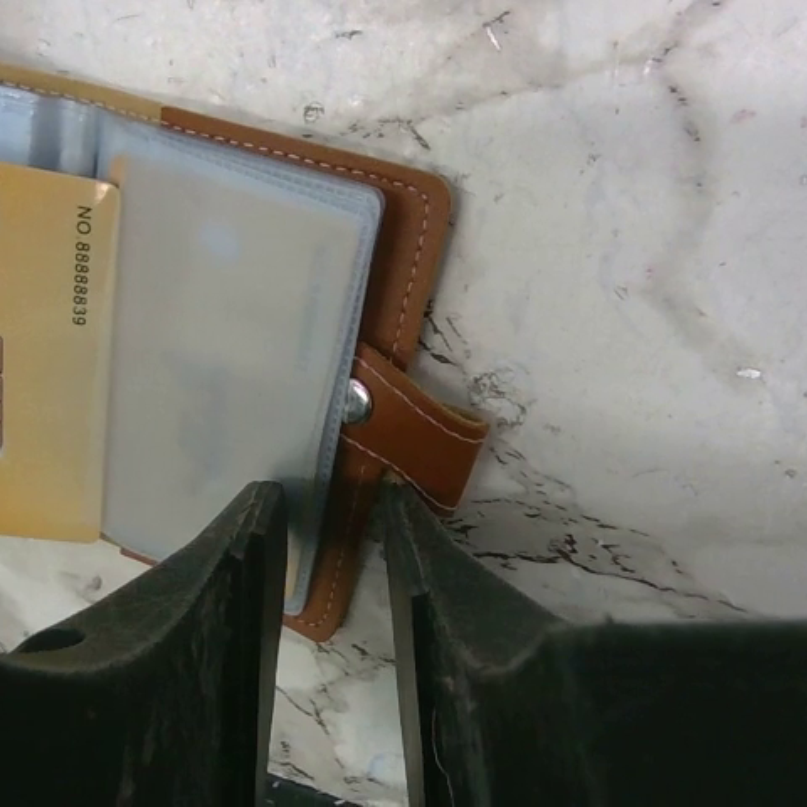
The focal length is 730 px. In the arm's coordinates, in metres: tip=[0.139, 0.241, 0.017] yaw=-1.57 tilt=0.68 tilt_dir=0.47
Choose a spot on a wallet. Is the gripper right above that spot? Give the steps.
Wallet: at (269, 217)
Where the gripper would land: (336, 499)
Offset right in the picture ≈ -0.009 m
Offset up in the picture ≈ 0.056 m
Picture right, in the arm's axes = (cos(yaw), sin(yaw)) = (cos(-1.57), sin(-1.57)) = (0.001, -1.000)
Picture up, in the arm's axes = (-sin(yaw), cos(yaw)) = (1.000, 0.001)
Move = offset right × picture right + offset up × picture up = -0.009 × (0.001, -1.000) + 0.056 × (1.000, 0.001) = (0.056, 0.009) m
New position = tip + move = (0.139, 0.241) + (0.056, 0.009) = (0.195, 0.250) m
Length of the move = √(0.056² + 0.009²) = 0.057 m
Lined up (within 0.02 m)? 0.057 ≥ 0.02, so no
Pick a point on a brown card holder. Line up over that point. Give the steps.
Brown card holder: at (417, 441)
Where the gripper would land: (336, 499)
Offset right in the picture ≈ 0.017 m
Offset up in the picture ≈ 0.015 m
Picture right, in the arm's axes = (cos(yaw), sin(yaw)) = (cos(-1.57), sin(-1.57)) = (0.001, -1.000)
Picture up, in the arm's axes = (-sin(yaw), cos(yaw)) = (1.000, 0.001)
Move = offset right × picture right + offset up × picture up = 0.017 × (0.001, -1.000) + 0.015 × (1.000, 0.001) = (0.015, -0.017) m
New position = tip + move = (0.139, 0.241) + (0.015, -0.017) = (0.154, 0.224) m
Length of the move = √(0.015² + (-0.017)²) = 0.023 m
Lined up to begin with (within 0.02 m)? 0.023 ≥ 0.02, so no
